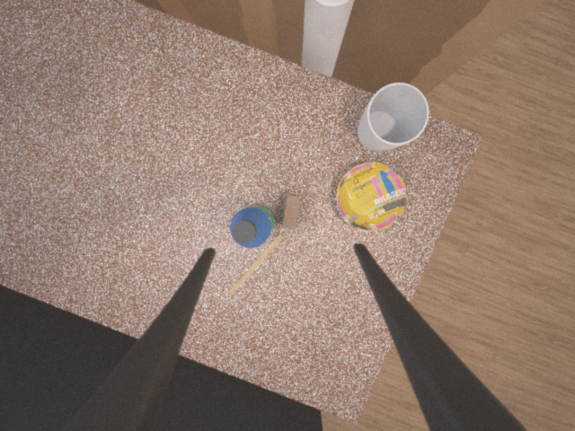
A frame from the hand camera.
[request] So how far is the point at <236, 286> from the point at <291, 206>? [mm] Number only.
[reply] 190
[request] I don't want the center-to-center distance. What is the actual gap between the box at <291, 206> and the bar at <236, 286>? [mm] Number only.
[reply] 17
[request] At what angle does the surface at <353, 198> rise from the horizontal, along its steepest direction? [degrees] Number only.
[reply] 1
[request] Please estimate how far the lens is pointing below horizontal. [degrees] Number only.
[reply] 86
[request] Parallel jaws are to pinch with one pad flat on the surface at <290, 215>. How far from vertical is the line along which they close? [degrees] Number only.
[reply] 0
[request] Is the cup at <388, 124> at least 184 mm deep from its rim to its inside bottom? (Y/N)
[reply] N
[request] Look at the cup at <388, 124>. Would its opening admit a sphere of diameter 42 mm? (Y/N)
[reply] Y
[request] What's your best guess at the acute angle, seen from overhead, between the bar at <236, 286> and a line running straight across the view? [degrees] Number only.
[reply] 49
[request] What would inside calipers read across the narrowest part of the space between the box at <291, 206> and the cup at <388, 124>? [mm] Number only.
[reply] 142
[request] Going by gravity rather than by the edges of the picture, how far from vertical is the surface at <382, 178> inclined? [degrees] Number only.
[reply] 51
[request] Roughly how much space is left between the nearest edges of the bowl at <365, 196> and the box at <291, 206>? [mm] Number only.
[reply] 62
